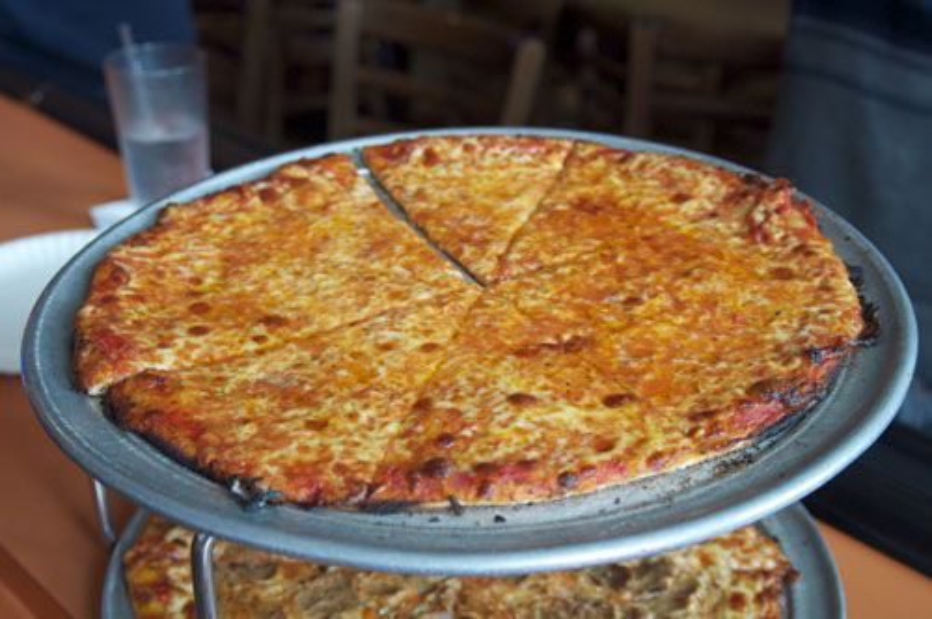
| the thin crust pizza at [455, 360] size along longest axis (cm) | 38.4 |
| 3D dist the thin crust pizza at [455, 360] to the round metal pizza pan at [507, 524] (cm) | 13.3 |
